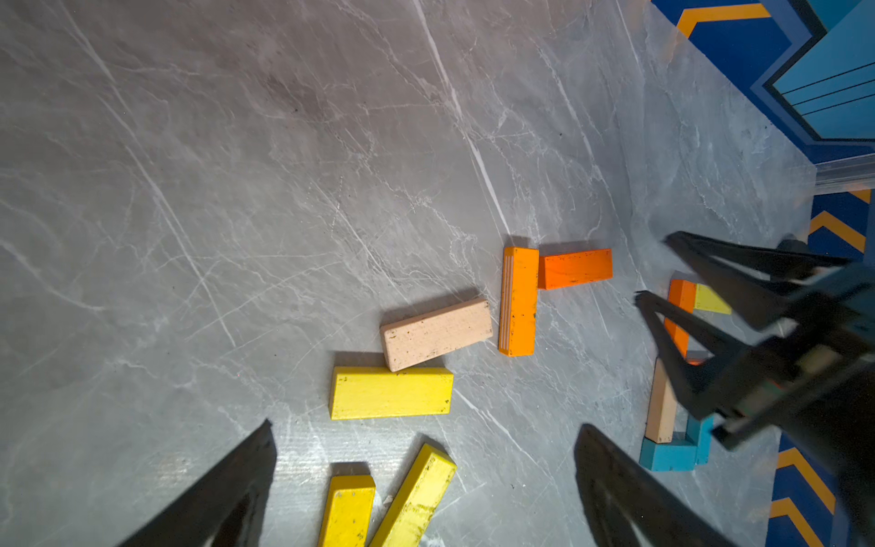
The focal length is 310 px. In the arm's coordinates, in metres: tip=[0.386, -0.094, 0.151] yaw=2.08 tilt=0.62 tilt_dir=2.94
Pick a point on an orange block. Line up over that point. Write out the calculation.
Orange block: at (521, 259)
Where the gripper would land: (347, 343)
Error right in the image ~ 0.142 m
Error up in the image ~ 0.056 m
Image right, in the arm's axes = (cos(yaw), sin(yaw)) = (cos(2.08), sin(2.08)) = (-0.487, 0.873)
Image up, in the arm's axes = (-sin(yaw), cos(yaw)) = (-0.873, -0.487)
Move = error right * image right + error up * image up = 0.142 * (-0.487, 0.873) + 0.056 * (-0.873, -0.487) = (-0.118, 0.097) m
Goal = tip + move = (0.386, -0.094) + (-0.118, 0.097) = (0.268, 0.003) m
Distance to move = sqrt((-0.118)**2 + 0.097**2) = 0.153 m
Lined up before the move (within 0.02 m)? 0.153 >= 0.02, so no
